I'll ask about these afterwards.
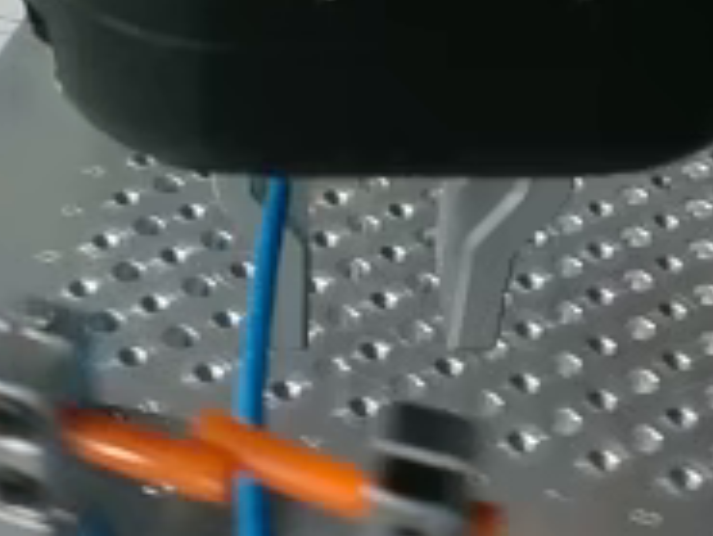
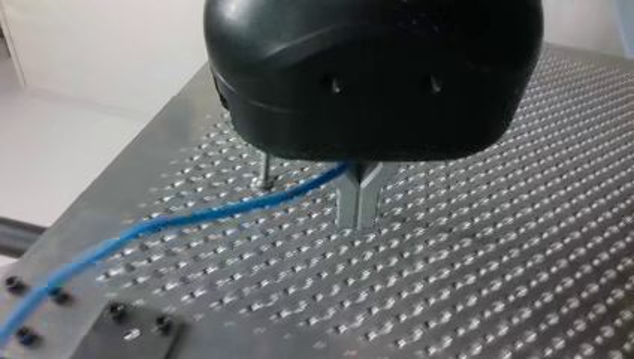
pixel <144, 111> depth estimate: 163.0 cm.
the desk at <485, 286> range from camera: 34.7 cm.
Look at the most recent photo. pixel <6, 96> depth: 167.2 cm.
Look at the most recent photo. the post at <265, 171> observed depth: 39.7 cm.
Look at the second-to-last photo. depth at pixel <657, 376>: 31.9 cm.
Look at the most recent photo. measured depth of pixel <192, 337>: 28.3 cm.
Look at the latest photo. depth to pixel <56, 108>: 165.5 cm.
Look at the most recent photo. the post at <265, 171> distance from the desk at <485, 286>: 20.2 cm.
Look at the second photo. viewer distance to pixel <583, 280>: 36.6 cm.
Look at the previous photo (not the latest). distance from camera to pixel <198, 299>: 31.6 cm.
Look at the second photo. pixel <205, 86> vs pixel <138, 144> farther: Pixel <205, 86>.
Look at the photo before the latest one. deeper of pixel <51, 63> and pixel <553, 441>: Pixel <51, 63>.
